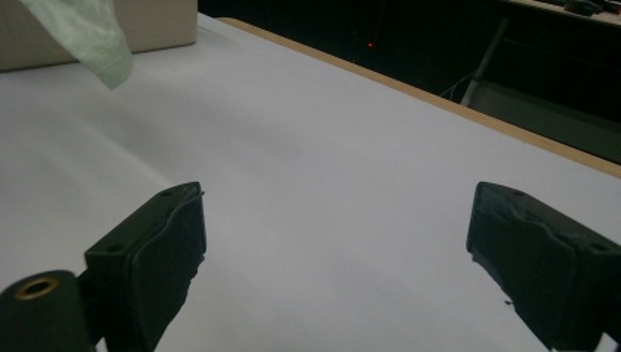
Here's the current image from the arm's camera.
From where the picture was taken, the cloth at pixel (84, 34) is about 15.8 cm away.
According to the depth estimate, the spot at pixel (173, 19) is 39.8 cm from the camera.
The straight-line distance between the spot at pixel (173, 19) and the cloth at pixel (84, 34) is 27.7 cm.
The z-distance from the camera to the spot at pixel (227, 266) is 17.4 cm.
